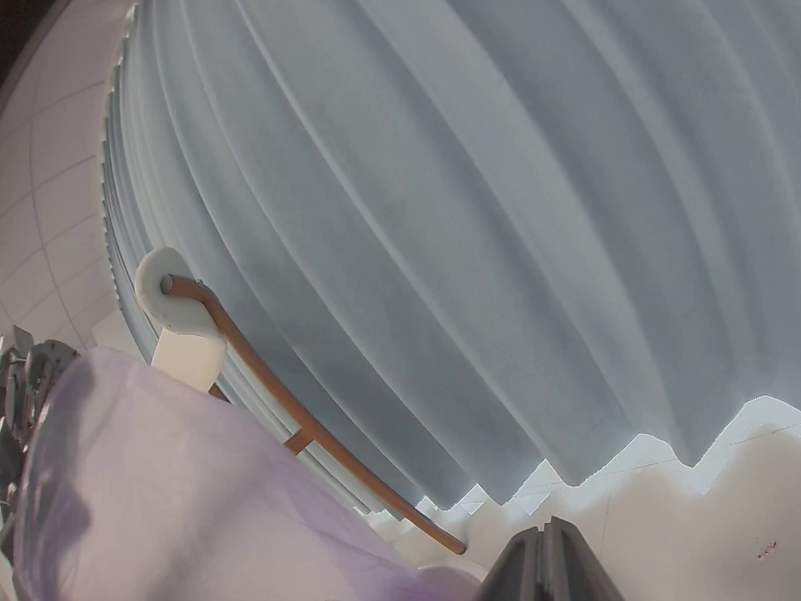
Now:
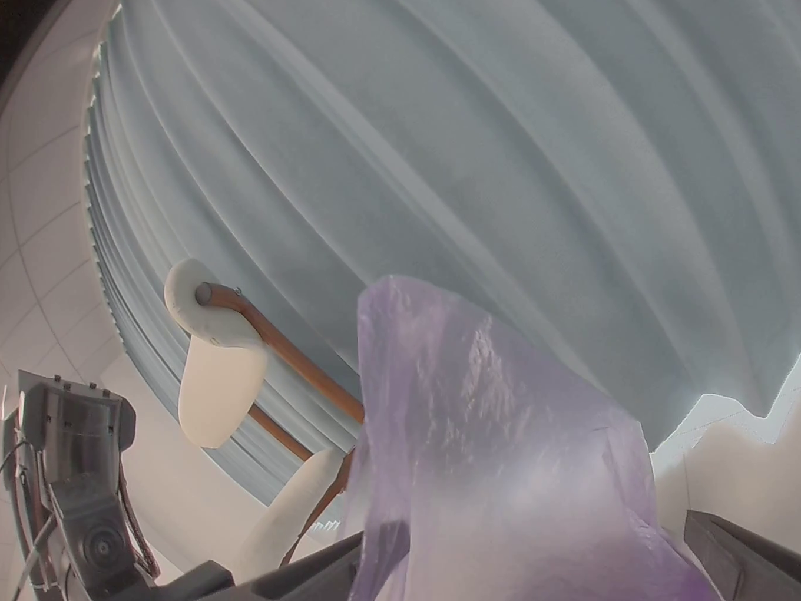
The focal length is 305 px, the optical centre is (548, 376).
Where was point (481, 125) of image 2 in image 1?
[422, 147]
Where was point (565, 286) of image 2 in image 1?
[489, 311]
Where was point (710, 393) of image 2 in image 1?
[646, 434]
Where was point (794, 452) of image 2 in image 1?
[717, 510]
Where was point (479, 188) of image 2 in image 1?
[411, 208]
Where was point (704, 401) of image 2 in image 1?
[639, 441]
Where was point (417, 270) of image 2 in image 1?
[362, 280]
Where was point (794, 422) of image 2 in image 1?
[726, 477]
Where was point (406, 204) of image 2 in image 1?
[360, 216]
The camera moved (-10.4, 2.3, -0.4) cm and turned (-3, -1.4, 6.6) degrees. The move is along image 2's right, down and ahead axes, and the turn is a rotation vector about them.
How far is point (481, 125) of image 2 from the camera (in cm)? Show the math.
In image 1: (422, 147)
Lens distortion: too large to triangulate
Estimated depth ≈ 30.9 cm
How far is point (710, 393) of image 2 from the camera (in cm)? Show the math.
In image 1: (646, 434)
Lens distortion: too large to triangulate
Estimated depth ≈ 52.0 cm
